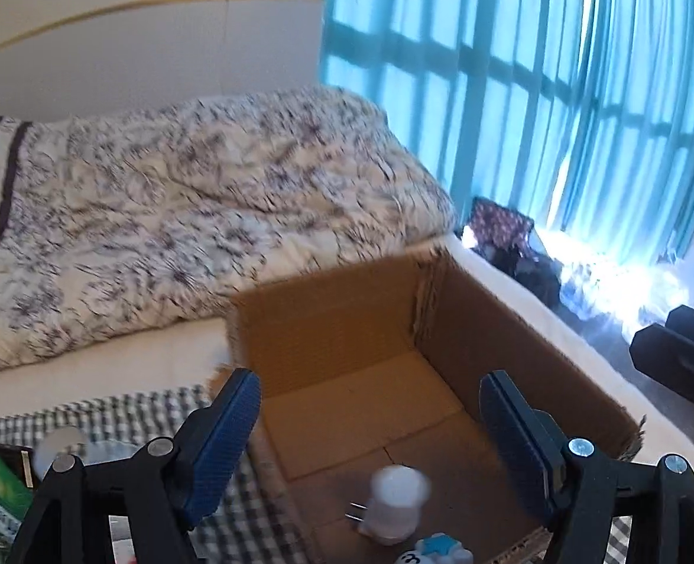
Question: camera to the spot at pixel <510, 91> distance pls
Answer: 1.54 metres

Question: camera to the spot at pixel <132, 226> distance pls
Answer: 0.56 metres

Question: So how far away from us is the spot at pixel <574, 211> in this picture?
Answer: 1.95 metres

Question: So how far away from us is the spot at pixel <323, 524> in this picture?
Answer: 0.27 metres

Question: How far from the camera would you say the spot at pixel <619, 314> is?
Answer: 1.41 metres

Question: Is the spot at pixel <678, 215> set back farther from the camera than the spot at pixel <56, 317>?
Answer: yes

